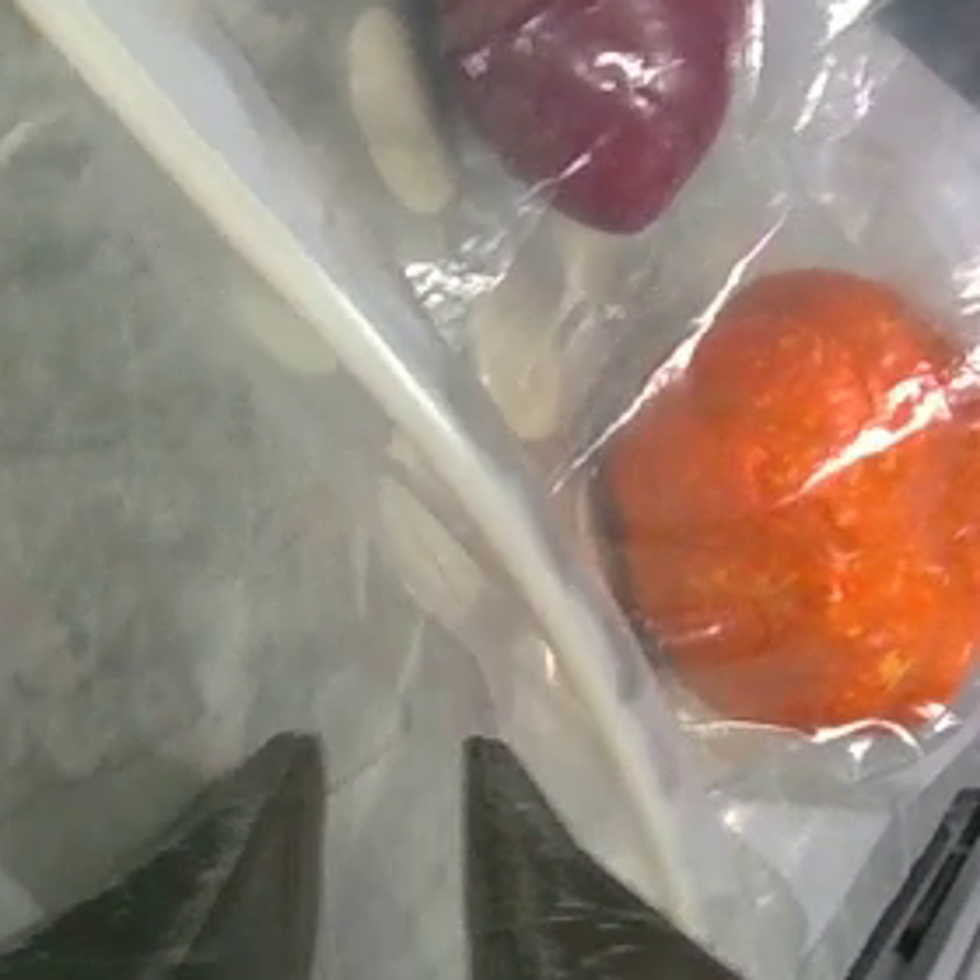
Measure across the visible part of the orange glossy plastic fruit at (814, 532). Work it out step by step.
Physical size ~ 6.7 cm
Edge pixels: (684, 681), (965, 360)
Size in the image = sqrt((965 - 684)**2 + (681 - 360)**2) = 427 px
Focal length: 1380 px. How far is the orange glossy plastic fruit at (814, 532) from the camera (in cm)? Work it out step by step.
Distance from the camera = focal length * physical size / size in the image = 1380 * 6.7 / 427 = 21.7 cm
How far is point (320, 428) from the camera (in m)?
0.169
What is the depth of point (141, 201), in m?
0.146
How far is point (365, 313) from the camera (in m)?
0.180
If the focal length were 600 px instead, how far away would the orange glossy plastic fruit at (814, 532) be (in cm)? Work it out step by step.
Distance from the camera = focal length * physical size / size in the image = 600 * 6.7 / 427 = 9.4 cm
